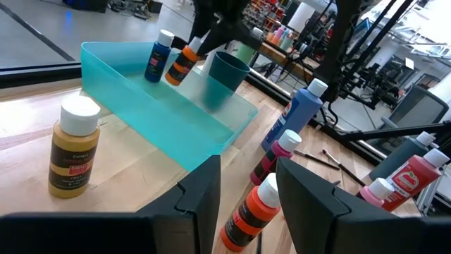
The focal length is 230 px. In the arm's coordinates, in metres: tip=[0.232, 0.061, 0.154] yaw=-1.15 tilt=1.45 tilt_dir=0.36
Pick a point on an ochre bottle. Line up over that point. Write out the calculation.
Ochre bottle: at (75, 129)
Where the gripper would land: below the image
Offset right in the image ≈ -0.113 m
Offset up in the image ≈ 0.077 m
Image right, in the arm's axes = (cos(yaw), sin(yaw)) = (cos(-1.15), sin(-1.15)) = (0.408, -0.913)
Image up, in the arm's axes = (-sin(yaw), cos(yaw)) = (0.913, 0.408)
Move = offset right · image right + offset up · image up = -0.113 · (0.408, -0.913) + 0.077 · (0.913, 0.408) = (0.024, 0.135) m
Target = tip + move = (0.232, 0.061) + (0.024, 0.135) = (0.256, 0.196) m
Distance to move = √(0.024² + 0.135²) = 0.137 m
Lined up to begin with (within 0.02 m)? 0.137 ≥ 0.02, so no
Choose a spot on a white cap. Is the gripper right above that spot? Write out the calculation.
White cap: at (80, 110)
Where the gripper would land: below the image
Offset right in the image ≈ -0.114 m
Offset up in the image ≈ 0.082 m
Image right, in the arm's axes = (cos(yaw), sin(yaw)) = (cos(-1.15), sin(-1.15)) = (0.408, -0.913)
Image up, in the arm's axes = (-sin(yaw), cos(yaw)) = (0.913, 0.408)
Move = offset right · image right + offset up · image up = -0.114 · (0.408, -0.913) + 0.082 · (0.913, 0.408) = (0.028, 0.138) m
Target = tip + move = (0.232, 0.061) + (0.028, 0.138) = (0.260, 0.199) m
Distance to move = √(0.028² + 0.138²) = 0.141 m
Lined up (within 0.02 m)? 0.141 ≥ 0.02, so no
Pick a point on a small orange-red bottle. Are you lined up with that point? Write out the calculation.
Small orange-red bottle: at (258, 208)
Where the gripper would land: below the image
Offset right in the image ≈ 0.068 m
Offset up in the image ≈ 0.076 m
Image right, in the arm's axes = (cos(yaw), sin(yaw)) = (cos(-1.15), sin(-1.15)) = (0.408, -0.913)
Image up, in the arm's axes = (-sin(yaw), cos(yaw)) = (0.913, 0.408)
Move = offset right · image right + offset up · image up = 0.068 · (0.408, -0.913) + 0.076 · (0.913, 0.408) = (0.097, -0.031) m
Target = tip + move = (0.232, 0.061) + (0.097, -0.031) = (0.329, 0.030) m
Distance to move = √(0.097² + (-0.031)²) = 0.102 m
Lined up (within 0.02 m)? 0.102 ≥ 0.02, so no
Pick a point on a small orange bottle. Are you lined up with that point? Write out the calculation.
Small orange bottle: at (180, 68)
Where the gripper would land: below the image
Offset right in the image ≈ -0.076 m
Offset up in the image ≈ 0.349 m
Image right, in the arm's axes = (cos(yaw), sin(yaw)) = (cos(-1.15), sin(-1.15)) = (0.408, -0.913)
Image up, in the arm's axes = (-sin(yaw), cos(yaw)) = (0.913, 0.408)
Move = offset right · image right + offset up · image up = -0.076 · (0.408, -0.913) + 0.349 · (0.913, 0.408) = (0.288, 0.212) m
Target = tip + move = (0.232, 0.061) + (0.288, 0.212) = (0.520, 0.273) m
Distance to move = √(0.288² + 0.212²) = 0.358 m
Lined up (within 0.02 m)? 0.358 ≥ 0.02, so no
